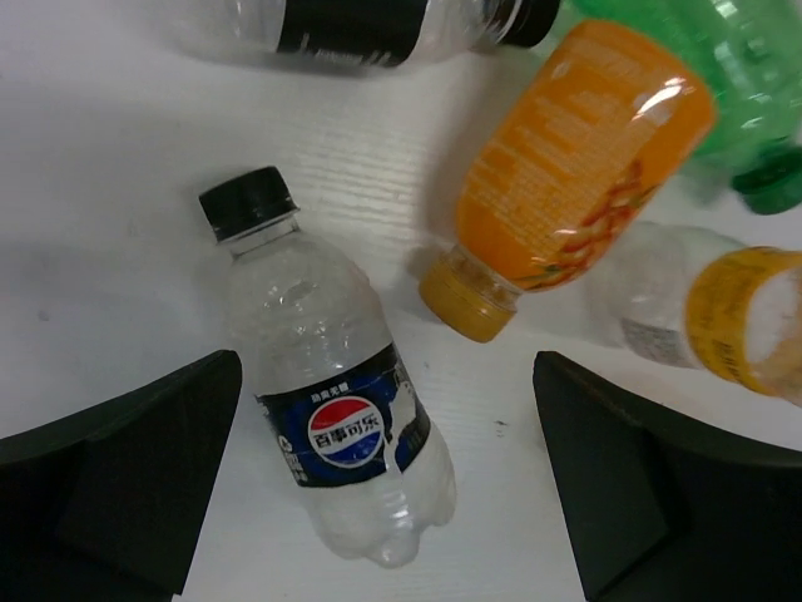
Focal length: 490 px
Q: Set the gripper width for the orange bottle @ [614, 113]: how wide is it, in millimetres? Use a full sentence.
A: Measured across, the orange bottle @ [614, 113] comes to 56 millimetres.
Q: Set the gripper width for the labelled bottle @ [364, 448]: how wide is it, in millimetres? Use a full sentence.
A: Measured across, the labelled bottle @ [364, 448] comes to 51 millimetres.
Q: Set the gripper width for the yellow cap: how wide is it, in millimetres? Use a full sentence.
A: Measured across, the yellow cap comes to 24 millimetres.
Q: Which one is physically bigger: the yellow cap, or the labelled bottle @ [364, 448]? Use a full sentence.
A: Size-wise, of the yellow cap and the labelled bottle @ [364, 448], the bigger one is the labelled bottle.
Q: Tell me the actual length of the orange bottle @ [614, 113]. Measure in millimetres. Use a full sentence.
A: The real-world length of the orange bottle @ [614, 113] comes to approximately 114 millimetres.
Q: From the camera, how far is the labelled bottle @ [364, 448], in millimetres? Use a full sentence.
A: The labelled bottle @ [364, 448] is at a depth of 166 millimetres.
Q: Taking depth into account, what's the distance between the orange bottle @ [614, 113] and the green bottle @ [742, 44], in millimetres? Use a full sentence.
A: Measured in 3D, the distance from the orange bottle @ [614, 113] to the green bottle @ [742, 44] is 79 millimetres.
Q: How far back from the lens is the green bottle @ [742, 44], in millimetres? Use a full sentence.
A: In camera coordinates, the green bottle @ [742, 44] has a depth of 184 millimetres.
